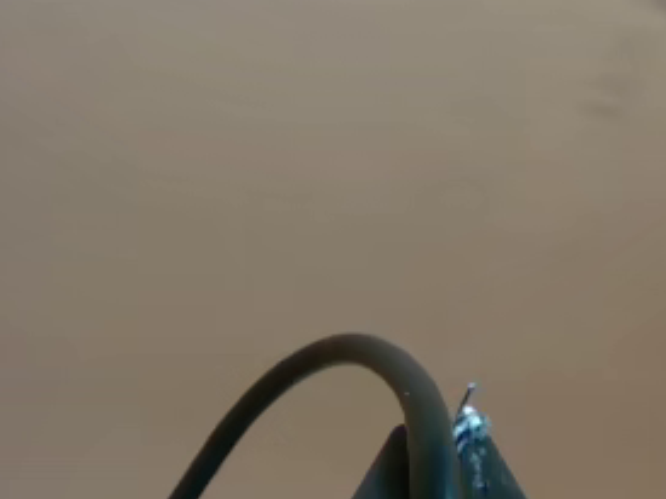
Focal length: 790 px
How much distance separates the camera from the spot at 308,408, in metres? 0.694 metres
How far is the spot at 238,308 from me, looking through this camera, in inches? 25.0 inches
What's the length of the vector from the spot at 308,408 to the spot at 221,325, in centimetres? 11.5 centimetres
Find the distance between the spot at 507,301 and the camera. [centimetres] 69.4 centimetres
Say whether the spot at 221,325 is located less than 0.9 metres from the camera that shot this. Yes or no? yes
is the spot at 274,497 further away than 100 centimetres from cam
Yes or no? no
